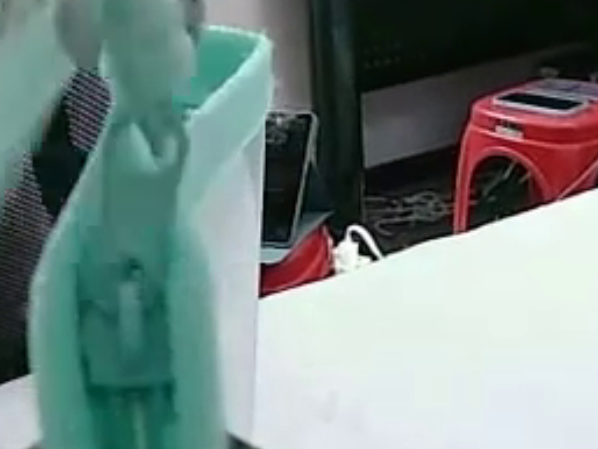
the pouch located at <133, 252> to the surface at <66, 424> dist - 1.8 cm
estimated depth of the pouch located at <133, 252> - 9.9 cm
estimated 3D distance, the surface at <61, 308> to the surface at <117, 408> - 1.1 cm
distance from the surface at <105, 368> to the surface at <194, 440> - 1.1 cm
lens-to-surface at <117, 408> distance - 10.0 cm
